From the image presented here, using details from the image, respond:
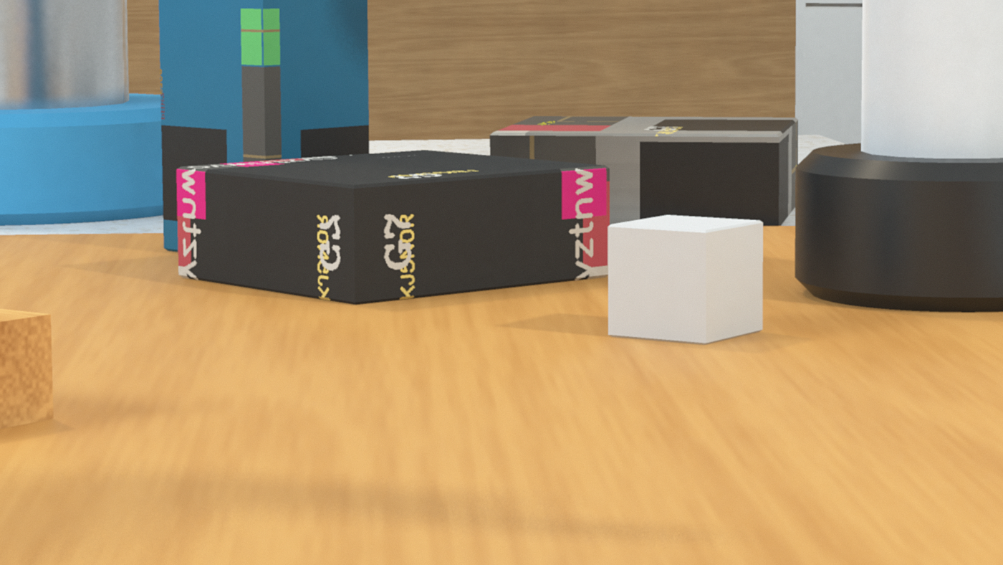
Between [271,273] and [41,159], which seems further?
[41,159]

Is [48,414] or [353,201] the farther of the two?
[353,201]

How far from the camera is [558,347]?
2.041ft

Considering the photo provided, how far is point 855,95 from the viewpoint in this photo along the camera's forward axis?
5.768 feet

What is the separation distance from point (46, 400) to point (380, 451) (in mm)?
72

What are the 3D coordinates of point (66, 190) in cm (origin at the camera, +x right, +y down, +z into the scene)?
(-13.7, -2.9, 90.7)

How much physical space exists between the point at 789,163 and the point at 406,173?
22.6 cm

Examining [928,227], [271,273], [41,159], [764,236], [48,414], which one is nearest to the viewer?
[48,414]

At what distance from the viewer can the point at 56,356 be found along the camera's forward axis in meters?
0.61

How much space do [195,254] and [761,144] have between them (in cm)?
20.7

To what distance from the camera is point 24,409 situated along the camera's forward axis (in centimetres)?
52.9

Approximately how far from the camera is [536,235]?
72.8 cm

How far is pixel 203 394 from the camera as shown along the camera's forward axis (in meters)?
0.56

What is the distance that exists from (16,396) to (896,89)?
0.25 m

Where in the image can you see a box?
[673,162]

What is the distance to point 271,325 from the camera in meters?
0.66

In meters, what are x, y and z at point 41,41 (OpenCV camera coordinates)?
(-0.147, -0.077, 0.926)

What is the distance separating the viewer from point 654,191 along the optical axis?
88.1cm
